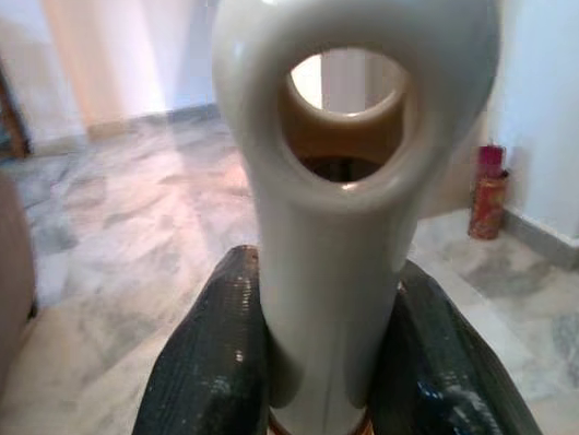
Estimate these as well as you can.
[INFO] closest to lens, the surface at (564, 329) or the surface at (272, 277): the surface at (272, 277)
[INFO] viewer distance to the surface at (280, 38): 5.9cm
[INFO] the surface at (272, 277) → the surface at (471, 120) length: 3.6cm
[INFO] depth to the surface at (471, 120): 6.5cm
